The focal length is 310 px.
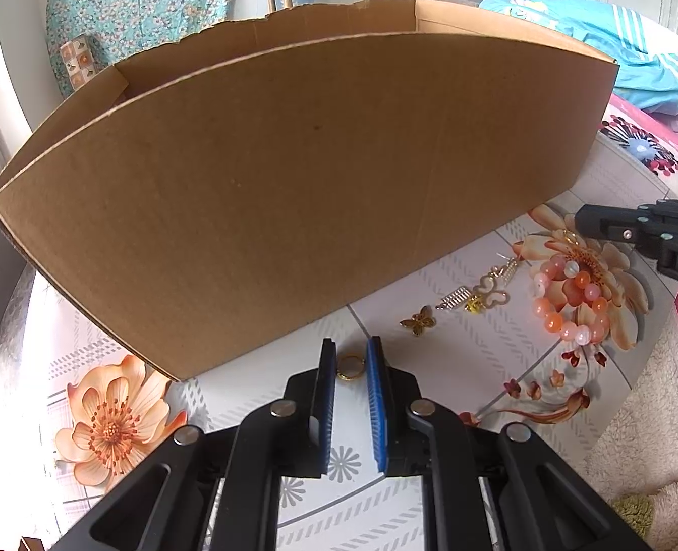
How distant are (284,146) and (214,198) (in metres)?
0.021

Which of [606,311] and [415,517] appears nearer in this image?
[415,517]

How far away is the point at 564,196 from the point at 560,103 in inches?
4.41

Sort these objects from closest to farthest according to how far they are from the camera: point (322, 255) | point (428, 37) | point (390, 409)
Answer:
point (428, 37), point (390, 409), point (322, 255)

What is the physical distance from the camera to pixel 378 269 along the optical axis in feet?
0.439

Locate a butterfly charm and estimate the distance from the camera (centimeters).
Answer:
[418, 322], 13.9 centimeters

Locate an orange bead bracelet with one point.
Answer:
(568, 298)

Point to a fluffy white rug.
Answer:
(649, 430)

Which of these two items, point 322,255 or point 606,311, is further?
point 606,311

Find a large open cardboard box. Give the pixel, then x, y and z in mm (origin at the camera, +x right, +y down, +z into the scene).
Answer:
[296,177], at (-11, -25, 77)

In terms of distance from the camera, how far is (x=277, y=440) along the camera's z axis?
0.239 feet

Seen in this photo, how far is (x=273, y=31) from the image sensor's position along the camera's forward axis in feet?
0.663

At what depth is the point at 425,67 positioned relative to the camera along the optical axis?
0.214ft

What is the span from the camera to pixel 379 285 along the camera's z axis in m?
0.147

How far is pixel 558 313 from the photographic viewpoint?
132 mm

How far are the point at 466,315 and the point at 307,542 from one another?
0.401ft

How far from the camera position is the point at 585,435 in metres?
0.093

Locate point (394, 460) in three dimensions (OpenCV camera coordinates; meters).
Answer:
(0.014, 0.049, 0.070)

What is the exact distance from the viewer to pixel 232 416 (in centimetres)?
11.8

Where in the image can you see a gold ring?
(571, 237)

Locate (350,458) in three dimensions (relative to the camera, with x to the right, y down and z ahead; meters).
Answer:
(0.004, 0.071, 0.105)

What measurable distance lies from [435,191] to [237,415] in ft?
0.398
